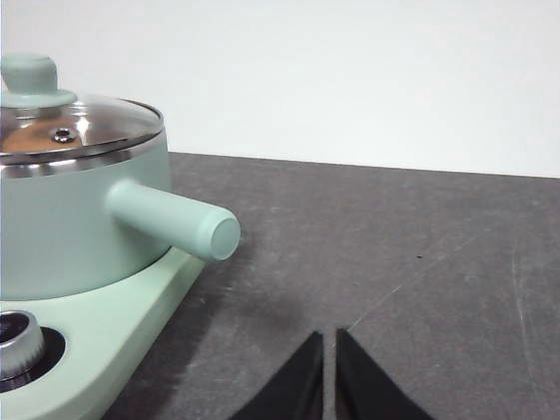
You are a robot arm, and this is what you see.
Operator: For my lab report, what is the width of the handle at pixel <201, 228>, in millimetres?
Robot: The handle at pixel <201, 228>: about 28 mm.
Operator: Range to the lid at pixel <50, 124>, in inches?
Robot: It's roughly 10.7 in from the lens.
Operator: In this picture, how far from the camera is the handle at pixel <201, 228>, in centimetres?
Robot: 24.1 cm, roughly.
